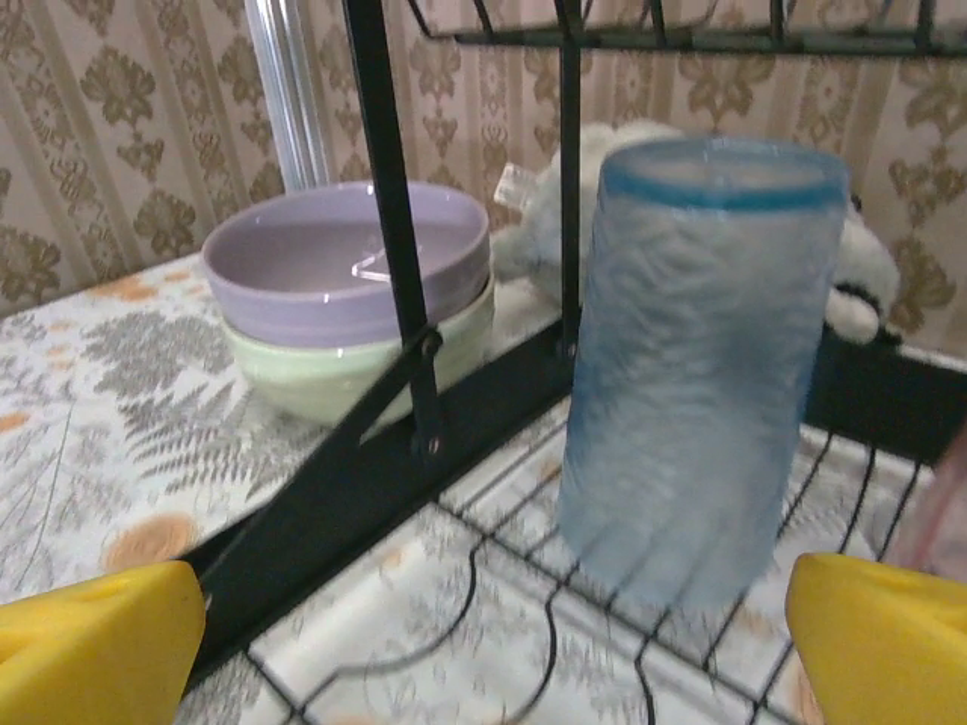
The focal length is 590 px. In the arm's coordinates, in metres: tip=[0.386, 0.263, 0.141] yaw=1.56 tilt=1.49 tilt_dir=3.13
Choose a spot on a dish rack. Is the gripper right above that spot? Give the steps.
Dish rack: at (881, 399)
Where the gripper would land: below the image
Gap right in the image ≈ 0.170 m
Gap up in the image ≈ 0.152 m
Image right, in the arm's axes = (cos(yaw), sin(yaw)) = (cos(1.56), sin(1.56)) = (0.011, 1.000)
Image up, in the arm's axes = (-sin(yaw), cos(yaw)) = (-1.000, 0.011)
Move = gap right × image right + gap up × image up = 0.170 × (0.011, 1.000) + 0.152 × (-1.000, 0.011) = (-0.150, 0.172) m
New position = tip + move = (0.386, 0.263) + (-0.150, 0.172) = (0.236, 0.435) m
Length of the move = √((-0.150)² + 0.172²) = 0.228 m
Lined up (within 0.02 m)? 0.228 ≥ 0.02, so no
